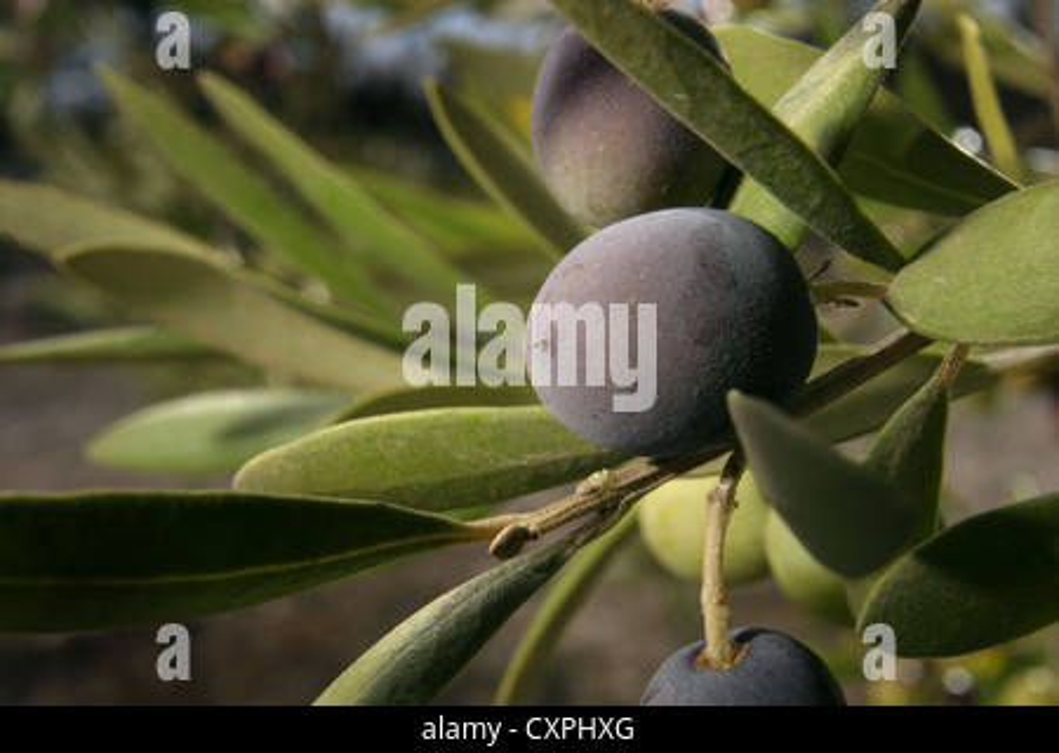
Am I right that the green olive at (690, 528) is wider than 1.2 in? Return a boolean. False
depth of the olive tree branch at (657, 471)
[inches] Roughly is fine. About 5 in
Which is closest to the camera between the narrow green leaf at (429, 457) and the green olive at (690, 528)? The narrow green leaf
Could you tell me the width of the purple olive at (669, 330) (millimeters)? About 17 mm
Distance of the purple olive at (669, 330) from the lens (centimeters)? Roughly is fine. About 11 cm
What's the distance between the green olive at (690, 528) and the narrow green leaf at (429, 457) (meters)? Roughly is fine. About 0.06 m
